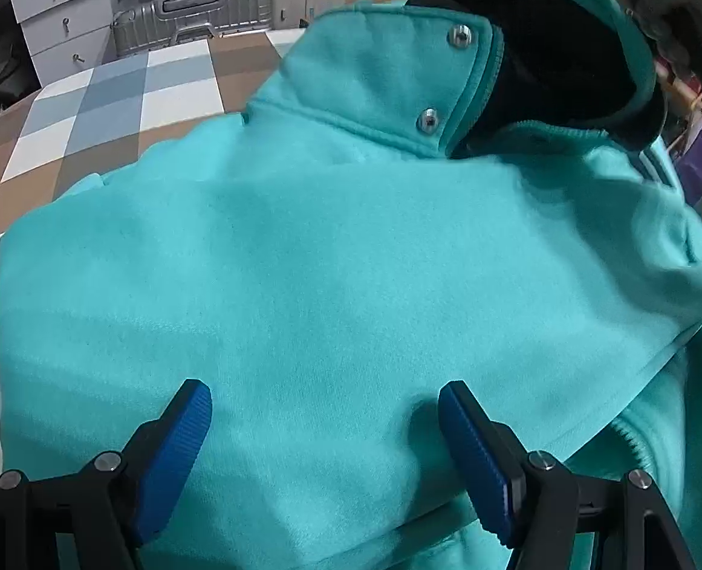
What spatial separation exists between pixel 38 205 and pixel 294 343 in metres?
0.197

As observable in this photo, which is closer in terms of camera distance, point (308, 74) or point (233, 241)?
point (233, 241)

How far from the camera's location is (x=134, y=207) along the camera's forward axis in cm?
13.4

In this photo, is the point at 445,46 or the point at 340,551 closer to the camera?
the point at 340,551

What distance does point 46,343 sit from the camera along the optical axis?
0.330ft

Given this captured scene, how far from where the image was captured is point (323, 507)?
0.093 meters

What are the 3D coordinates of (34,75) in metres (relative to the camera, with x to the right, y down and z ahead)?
(-1.081, -0.748, 0.808)

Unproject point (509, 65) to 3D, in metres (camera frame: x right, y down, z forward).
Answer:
(0.099, -0.133, 0.188)

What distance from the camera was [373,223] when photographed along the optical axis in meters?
0.146

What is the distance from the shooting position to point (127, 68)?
263 millimetres

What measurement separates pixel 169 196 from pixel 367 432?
0.118 metres

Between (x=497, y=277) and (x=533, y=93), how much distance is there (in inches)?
5.27

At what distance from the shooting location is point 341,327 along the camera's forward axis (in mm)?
123

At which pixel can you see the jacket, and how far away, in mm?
(323, 272), 132 mm

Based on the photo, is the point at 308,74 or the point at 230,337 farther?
the point at 308,74

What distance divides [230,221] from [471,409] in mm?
108

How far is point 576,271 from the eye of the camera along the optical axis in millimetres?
156

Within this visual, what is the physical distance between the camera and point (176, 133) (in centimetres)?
21.5
